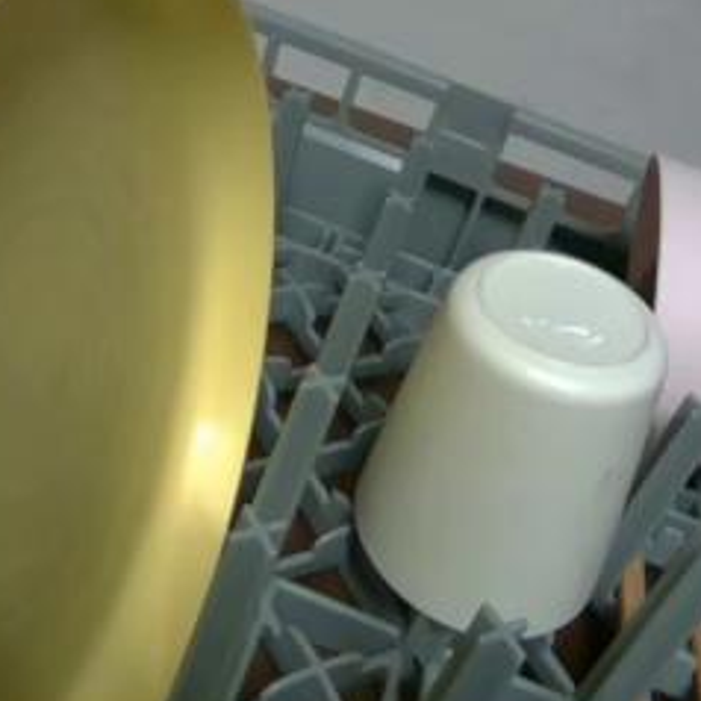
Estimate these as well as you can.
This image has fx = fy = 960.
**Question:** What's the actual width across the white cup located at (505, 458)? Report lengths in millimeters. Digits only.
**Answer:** 62

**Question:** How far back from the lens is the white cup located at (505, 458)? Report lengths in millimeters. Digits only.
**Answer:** 229

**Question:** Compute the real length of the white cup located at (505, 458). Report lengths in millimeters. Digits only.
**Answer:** 101

